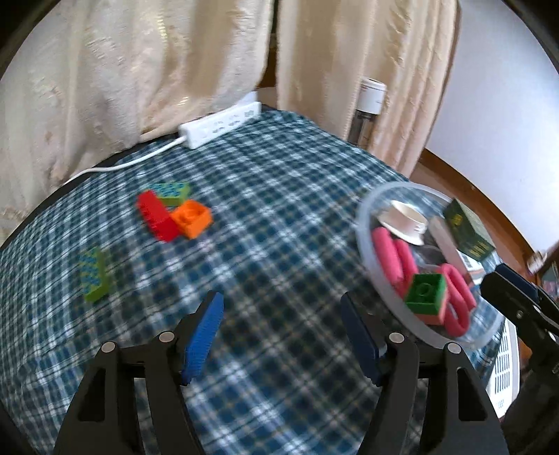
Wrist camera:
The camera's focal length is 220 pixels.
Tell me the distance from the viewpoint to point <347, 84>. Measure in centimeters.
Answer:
42.9 cm
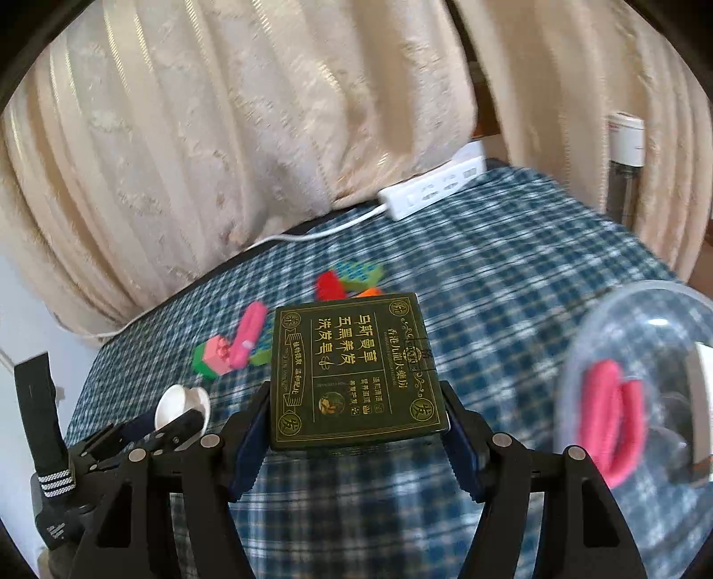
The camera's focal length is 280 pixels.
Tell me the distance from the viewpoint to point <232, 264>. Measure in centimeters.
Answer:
49.6 cm
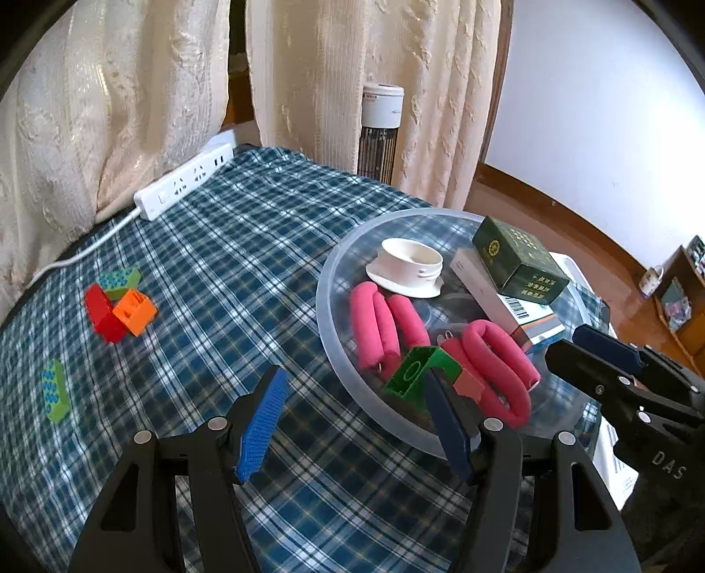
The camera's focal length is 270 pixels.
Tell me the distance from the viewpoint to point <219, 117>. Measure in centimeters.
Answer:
30.7 cm
